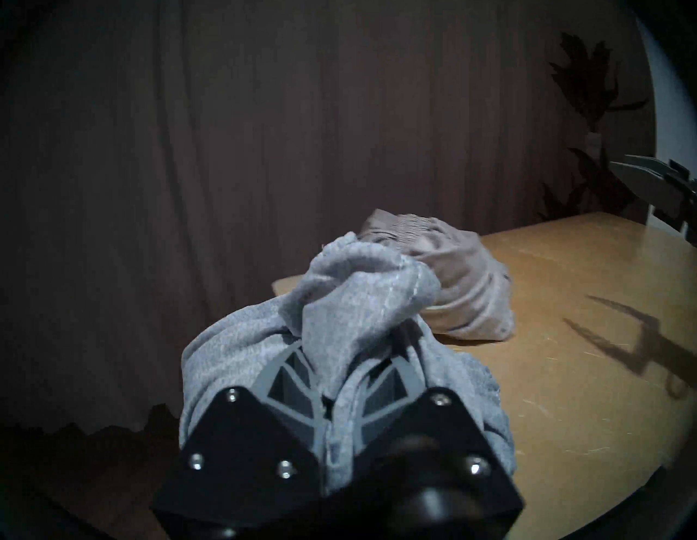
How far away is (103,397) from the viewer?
0.830m

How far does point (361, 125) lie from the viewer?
94.3 centimetres

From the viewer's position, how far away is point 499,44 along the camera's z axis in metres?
0.984

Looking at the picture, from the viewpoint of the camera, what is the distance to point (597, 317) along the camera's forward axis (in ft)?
0.919

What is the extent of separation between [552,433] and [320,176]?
3.041ft

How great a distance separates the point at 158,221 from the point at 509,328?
91.5cm

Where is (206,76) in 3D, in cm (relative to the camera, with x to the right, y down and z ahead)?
(-40.3, -56.0, 67.7)

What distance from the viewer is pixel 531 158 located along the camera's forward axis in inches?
49.79

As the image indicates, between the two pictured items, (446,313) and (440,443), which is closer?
(440,443)

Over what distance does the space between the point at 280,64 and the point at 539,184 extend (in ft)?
4.709

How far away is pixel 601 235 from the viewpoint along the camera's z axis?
0.580 m

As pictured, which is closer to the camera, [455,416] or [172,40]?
[455,416]

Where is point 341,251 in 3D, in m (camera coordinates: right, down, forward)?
(-0.001, -0.008, 0.122)

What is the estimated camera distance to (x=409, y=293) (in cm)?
10.8

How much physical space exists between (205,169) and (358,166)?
1.757 ft

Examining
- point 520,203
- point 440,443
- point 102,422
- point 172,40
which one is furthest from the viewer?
point 520,203

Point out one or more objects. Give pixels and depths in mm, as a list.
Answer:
- small heather-grey garment (350, 302): 114 mm

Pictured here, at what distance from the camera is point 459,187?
1.167m
